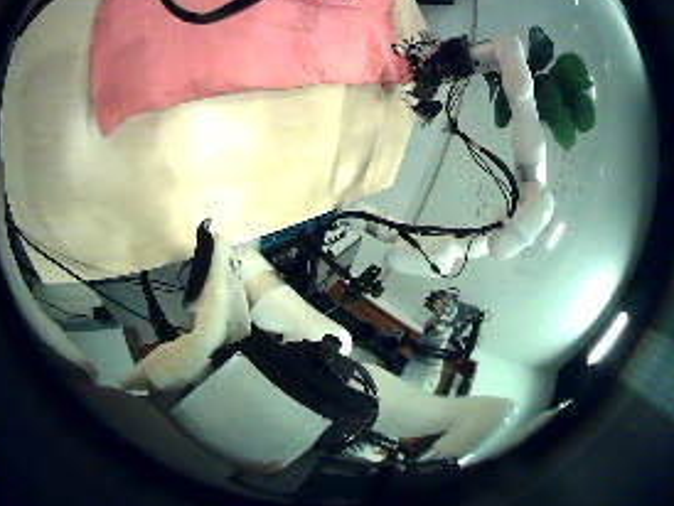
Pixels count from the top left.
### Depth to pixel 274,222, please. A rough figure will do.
Roughly 39 centimeters.

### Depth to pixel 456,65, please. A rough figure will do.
Roughly 21 centimeters.

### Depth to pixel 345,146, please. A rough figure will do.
Roughly 41 centimeters.

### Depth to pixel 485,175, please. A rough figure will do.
Roughly 95 centimeters.

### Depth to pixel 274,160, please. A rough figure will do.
Roughly 28 centimeters.

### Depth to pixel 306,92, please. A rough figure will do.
Roughly 23 centimeters.

